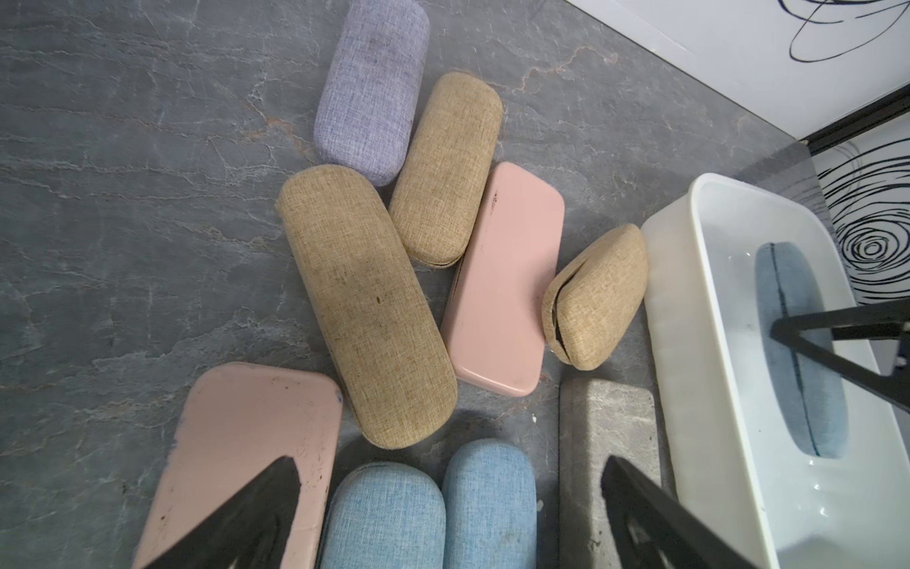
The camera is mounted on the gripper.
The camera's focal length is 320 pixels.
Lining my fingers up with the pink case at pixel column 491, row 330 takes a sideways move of 0.026 metres to the right.
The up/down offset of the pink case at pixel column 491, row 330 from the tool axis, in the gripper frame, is 0.030 metres down.
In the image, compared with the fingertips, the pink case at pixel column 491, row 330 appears higher.
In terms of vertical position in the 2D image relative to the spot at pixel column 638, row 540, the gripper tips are further up.
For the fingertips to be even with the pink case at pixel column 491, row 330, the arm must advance 0.112 metres.
